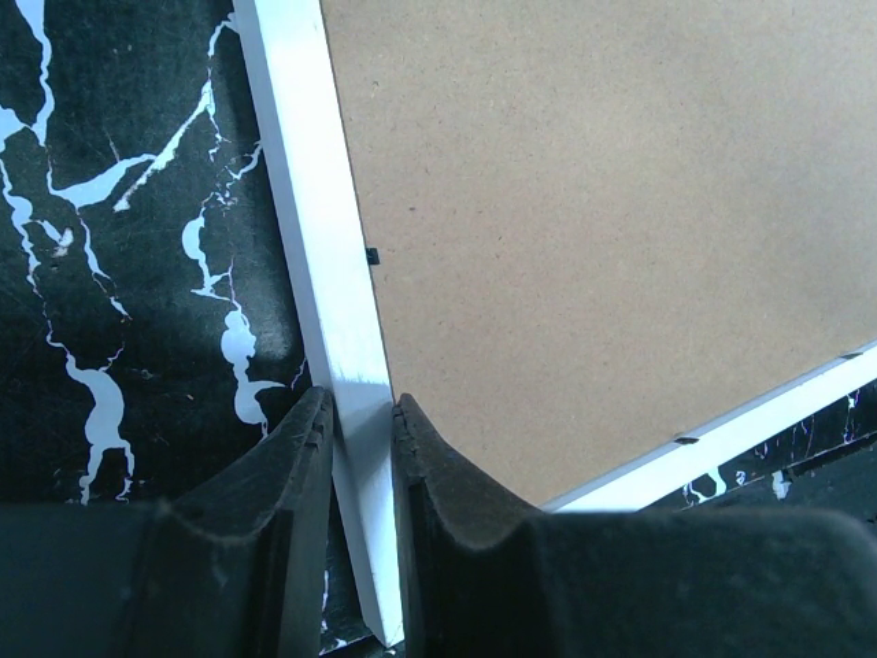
how far is the hand from the brown board at <644, 167> at the finger tips
123 mm.
